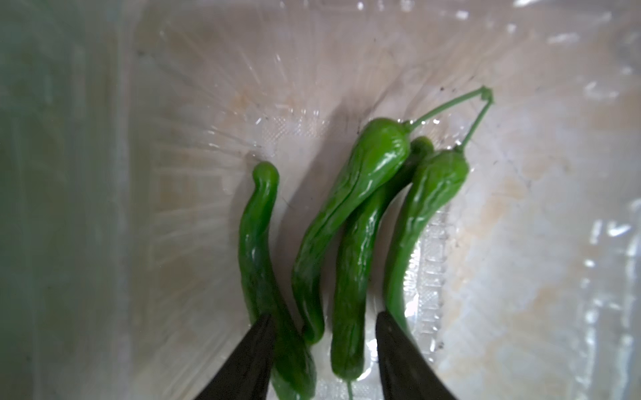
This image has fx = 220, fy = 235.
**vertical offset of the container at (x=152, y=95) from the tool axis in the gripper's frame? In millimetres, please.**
81 millimetres up

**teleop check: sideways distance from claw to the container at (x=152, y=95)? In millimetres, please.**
79 millimetres left

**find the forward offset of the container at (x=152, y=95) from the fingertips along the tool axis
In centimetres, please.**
about 5.1 centimetres

